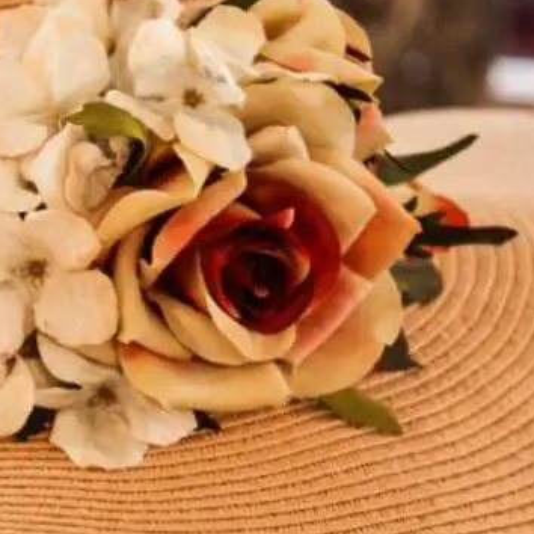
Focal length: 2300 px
Let me know the depth of the white hydrangea blossom located at (9, 216). I need it in inches. Digits only.
21.2

What's the spatial distance between the cream-colored flower located at (27, 282) and the rose petal located at (204, 383) in inches? Digits only.
1.9

Where along the depth axis is the rose petal located at (204, 383), counting from the camera in inches? Digits only.
21.6

